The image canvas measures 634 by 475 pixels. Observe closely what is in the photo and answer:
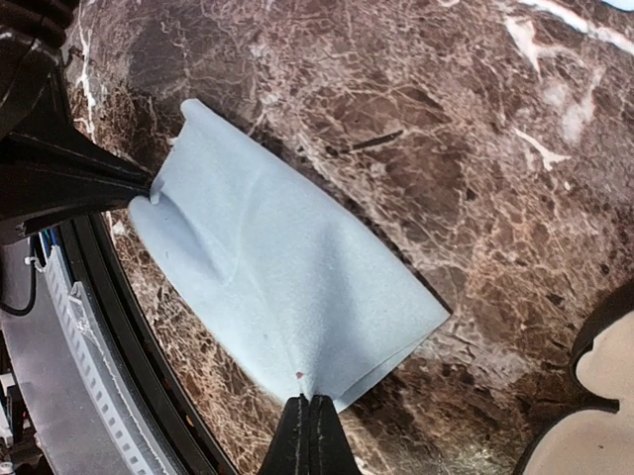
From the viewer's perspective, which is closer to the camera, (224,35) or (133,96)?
(224,35)

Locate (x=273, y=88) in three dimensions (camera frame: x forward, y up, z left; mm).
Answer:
(121, 57, 13)

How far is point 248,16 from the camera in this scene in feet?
0.416

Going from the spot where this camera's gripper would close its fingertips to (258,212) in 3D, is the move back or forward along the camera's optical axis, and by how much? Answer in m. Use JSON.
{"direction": "forward", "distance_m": 0.024}

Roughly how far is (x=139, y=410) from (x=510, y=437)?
0.647 ft

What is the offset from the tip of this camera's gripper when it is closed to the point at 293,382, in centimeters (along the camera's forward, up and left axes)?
(2.2, -0.1, 0.6)

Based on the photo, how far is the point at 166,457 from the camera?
0.167m

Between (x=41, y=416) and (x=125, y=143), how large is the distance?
438 mm

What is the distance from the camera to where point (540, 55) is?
74 millimetres

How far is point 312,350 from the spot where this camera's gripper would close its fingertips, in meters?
0.019

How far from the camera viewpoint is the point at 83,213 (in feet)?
0.454

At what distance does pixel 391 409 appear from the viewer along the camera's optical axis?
0.101m

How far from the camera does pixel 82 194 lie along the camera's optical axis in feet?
0.379

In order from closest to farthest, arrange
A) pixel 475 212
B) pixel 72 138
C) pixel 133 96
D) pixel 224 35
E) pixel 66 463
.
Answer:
pixel 475 212, pixel 72 138, pixel 224 35, pixel 133 96, pixel 66 463

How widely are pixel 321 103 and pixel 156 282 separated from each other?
117mm

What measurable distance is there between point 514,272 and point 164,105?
16.8 cm

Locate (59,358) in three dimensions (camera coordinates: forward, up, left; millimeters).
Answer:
(244, -112, 230)

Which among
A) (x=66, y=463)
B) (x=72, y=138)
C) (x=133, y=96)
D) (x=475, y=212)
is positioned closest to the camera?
(x=475, y=212)

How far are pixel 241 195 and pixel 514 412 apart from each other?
0.118m

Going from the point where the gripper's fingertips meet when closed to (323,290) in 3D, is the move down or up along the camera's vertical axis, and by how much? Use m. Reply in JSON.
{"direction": "up", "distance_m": 0.036}

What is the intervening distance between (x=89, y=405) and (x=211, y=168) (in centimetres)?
23.2

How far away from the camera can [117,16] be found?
192mm

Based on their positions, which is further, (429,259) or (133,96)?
(133,96)

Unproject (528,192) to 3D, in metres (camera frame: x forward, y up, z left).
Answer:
(0.080, 0.013, -0.061)

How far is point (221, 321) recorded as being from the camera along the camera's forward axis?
132 millimetres

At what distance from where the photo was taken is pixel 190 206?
140 millimetres

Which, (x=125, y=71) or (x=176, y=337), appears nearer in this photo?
(x=176, y=337)
